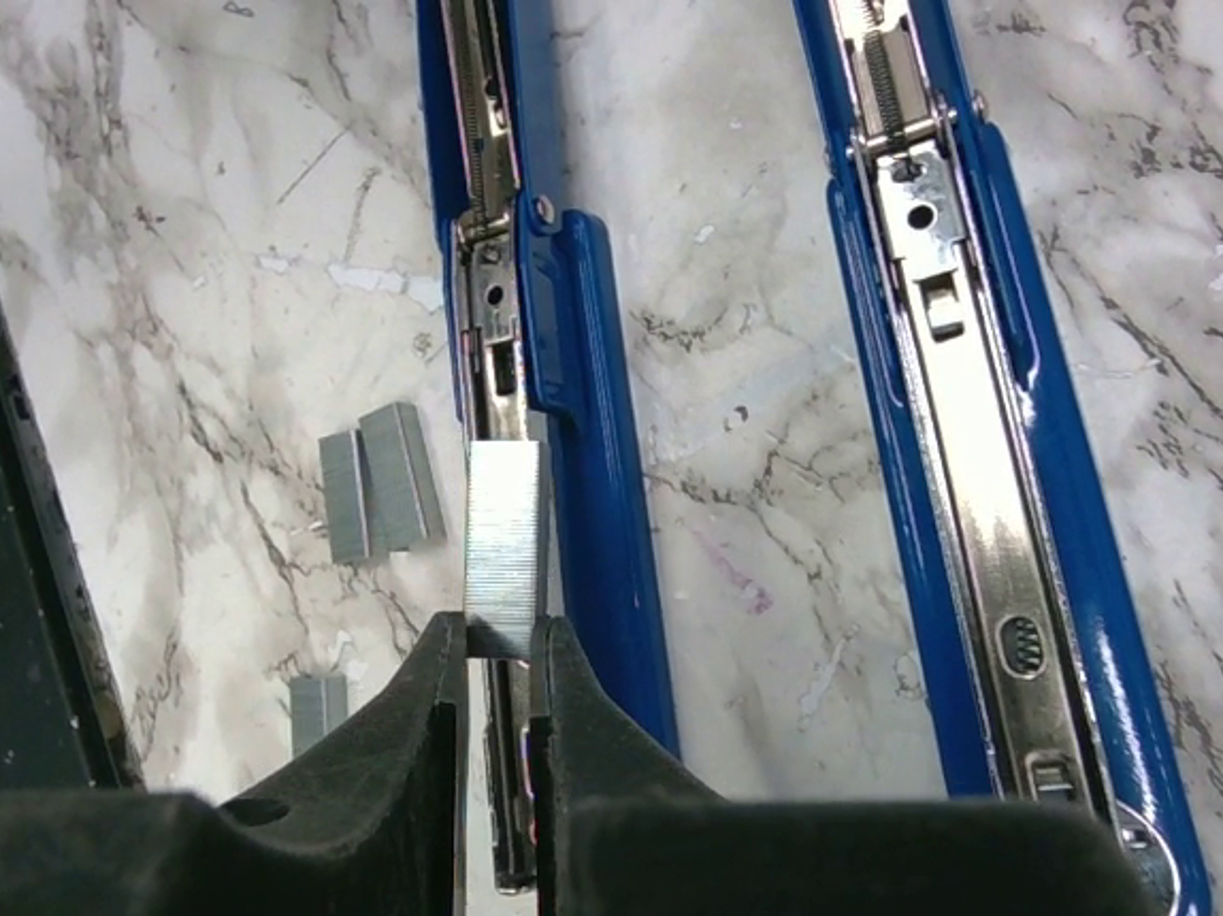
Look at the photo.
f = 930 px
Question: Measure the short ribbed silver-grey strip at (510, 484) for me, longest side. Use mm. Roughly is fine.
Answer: 35 mm.

